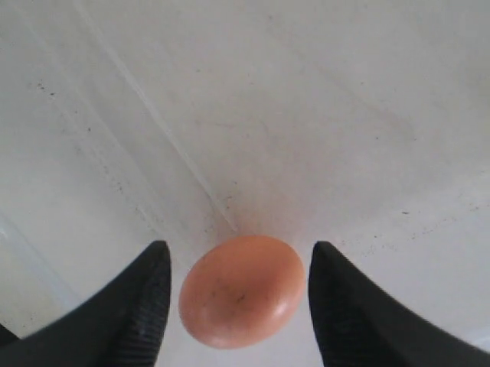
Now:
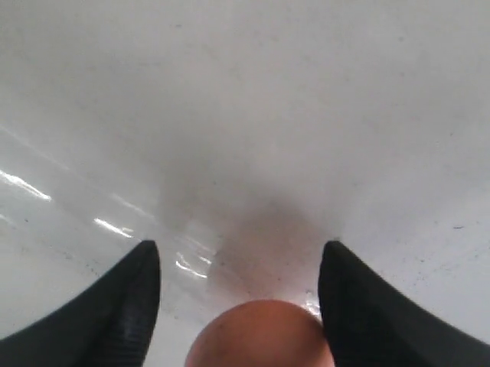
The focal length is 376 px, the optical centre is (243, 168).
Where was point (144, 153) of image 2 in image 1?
[196, 189]
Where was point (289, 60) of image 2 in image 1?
[301, 148]
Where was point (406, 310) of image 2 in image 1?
on the gripper
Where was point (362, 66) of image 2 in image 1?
[341, 159]
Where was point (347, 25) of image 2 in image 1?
[335, 135]
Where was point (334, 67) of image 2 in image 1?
[326, 156]
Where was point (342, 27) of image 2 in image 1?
[333, 135]
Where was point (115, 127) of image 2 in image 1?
[183, 169]
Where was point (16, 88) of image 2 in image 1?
[128, 134]
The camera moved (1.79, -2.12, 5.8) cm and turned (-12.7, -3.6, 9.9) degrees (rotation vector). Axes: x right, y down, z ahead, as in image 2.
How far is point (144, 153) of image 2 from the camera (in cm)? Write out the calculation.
Match in image 1: (196, 189)
Lens distortion: small
With the camera's turn undone = (196, 189) rotated by (12.7, 3.6, -9.9) degrees = (217, 111)
Shift in x = 217 - 144 = 73 px
Pixels from centre = 217 - 243 = -26 px
Depth = (focal length · move right - pixels from centre · move ahead) / shift = (376 · 1.79 - (-26) · 5.8) / 73 = (673.04 - (-150.8)) / 73 = 823.84 / 73 = 11.3 cm
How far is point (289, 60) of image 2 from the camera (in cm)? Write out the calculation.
Match in image 1: (301, 148)
Lens distortion: small
With the camera's turn undone = (301, 148) rotated by (12.7, 3.6, -9.9) degrees = (316, 49)
Shift in x = 316 - 289 = 27 px
Pixels from centre = 316 - 243 = 73 px
Depth = (focal length · move right - pixels from centre · move ahead) / shift = (376 · 1.79 - 73 · 5.8) / 27 = (673.04 - 423.4) / 27 = 249.64 / 27 = 9.2 cm
